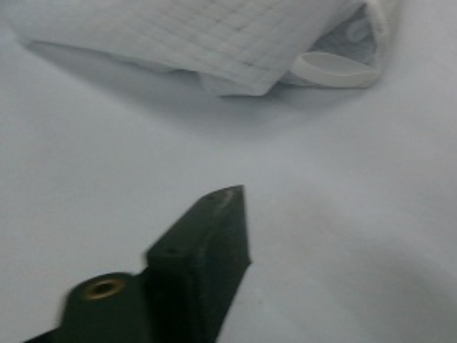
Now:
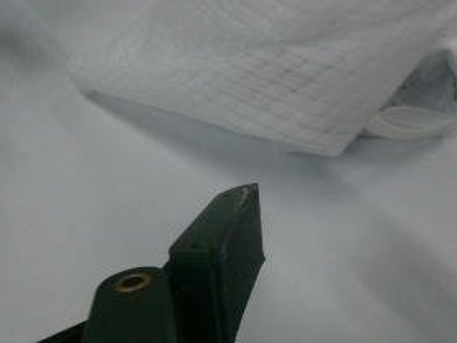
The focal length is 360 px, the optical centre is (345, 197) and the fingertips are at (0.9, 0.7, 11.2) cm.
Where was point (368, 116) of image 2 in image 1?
[290, 54]
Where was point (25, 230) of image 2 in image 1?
out of view
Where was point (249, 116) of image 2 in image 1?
[178, 47]
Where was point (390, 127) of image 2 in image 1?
[312, 70]
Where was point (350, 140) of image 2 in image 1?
[275, 79]
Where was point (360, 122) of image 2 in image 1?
[283, 60]
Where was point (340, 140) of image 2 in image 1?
[265, 76]
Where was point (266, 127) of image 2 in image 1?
[194, 59]
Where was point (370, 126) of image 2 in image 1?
[293, 68]
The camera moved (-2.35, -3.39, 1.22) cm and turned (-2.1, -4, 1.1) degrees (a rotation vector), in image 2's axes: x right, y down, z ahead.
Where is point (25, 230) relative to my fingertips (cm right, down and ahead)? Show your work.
Same point in image 1: out of view, so can't triangulate
Estimated depth: about 17.1 cm
Right of the camera: about -15.4 cm
Down from the camera: about 1.6 cm
From the fingertips = (right, down, depth) - fingertips = (-15.4, 1.6, 17.1) - (0.9, 0.7, 11.2) = (-16.3, 0.9, 5.9) cm
Is that point where the fingertips would close? no
